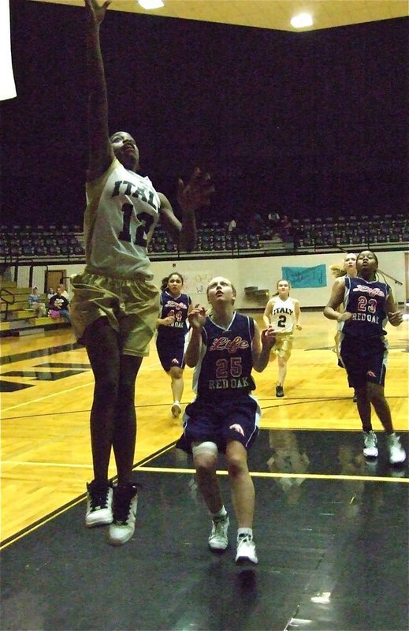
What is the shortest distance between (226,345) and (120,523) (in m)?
1.27

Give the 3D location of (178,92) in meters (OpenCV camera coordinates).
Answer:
(-0.66, -5.67, 16.19)

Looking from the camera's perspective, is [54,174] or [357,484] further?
[54,174]

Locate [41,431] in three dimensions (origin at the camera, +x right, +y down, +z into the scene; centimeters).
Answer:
(-162, 115, 632)

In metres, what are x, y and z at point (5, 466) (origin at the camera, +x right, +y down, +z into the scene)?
(-1.61, 1.22, 5.12)

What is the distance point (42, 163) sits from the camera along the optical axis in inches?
770

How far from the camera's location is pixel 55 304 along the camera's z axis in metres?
18.5

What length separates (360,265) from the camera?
4.99 metres

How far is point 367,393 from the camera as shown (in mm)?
4898

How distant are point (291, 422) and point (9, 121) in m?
13.1

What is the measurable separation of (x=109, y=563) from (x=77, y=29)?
10.4 meters

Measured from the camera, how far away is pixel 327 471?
4703 millimetres

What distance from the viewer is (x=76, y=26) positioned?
36.6ft

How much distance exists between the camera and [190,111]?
17.4 m

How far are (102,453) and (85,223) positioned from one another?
929mm

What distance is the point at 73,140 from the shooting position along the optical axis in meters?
18.0

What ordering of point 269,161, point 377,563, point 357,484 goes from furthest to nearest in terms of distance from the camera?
point 269,161, point 357,484, point 377,563

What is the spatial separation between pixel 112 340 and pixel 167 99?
15.0 meters

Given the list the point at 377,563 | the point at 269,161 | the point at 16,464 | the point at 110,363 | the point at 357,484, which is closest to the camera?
the point at 110,363

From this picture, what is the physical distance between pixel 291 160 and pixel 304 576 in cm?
2008

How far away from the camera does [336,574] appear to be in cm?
305

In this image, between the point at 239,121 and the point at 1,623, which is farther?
the point at 239,121

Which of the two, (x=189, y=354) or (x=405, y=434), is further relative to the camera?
(x=405, y=434)
